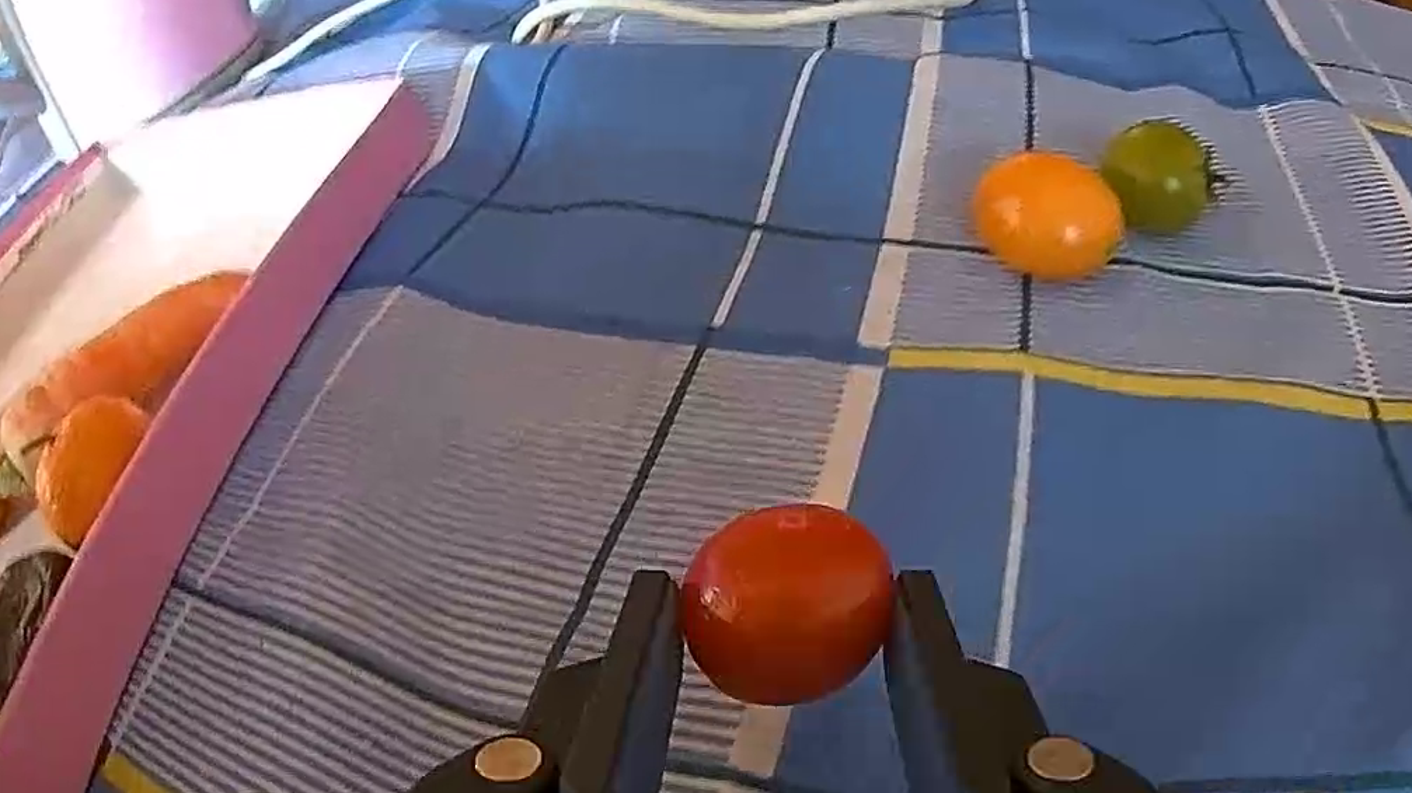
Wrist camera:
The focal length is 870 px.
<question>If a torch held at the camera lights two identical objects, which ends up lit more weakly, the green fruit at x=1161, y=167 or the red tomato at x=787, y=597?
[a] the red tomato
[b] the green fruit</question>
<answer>b</answer>
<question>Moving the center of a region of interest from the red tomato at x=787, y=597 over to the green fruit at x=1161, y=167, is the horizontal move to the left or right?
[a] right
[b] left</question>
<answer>a</answer>
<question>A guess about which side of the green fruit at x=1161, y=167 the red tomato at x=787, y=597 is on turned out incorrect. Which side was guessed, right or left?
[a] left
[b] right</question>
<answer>b</answer>
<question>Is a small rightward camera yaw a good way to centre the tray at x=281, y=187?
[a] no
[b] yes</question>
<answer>a</answer>
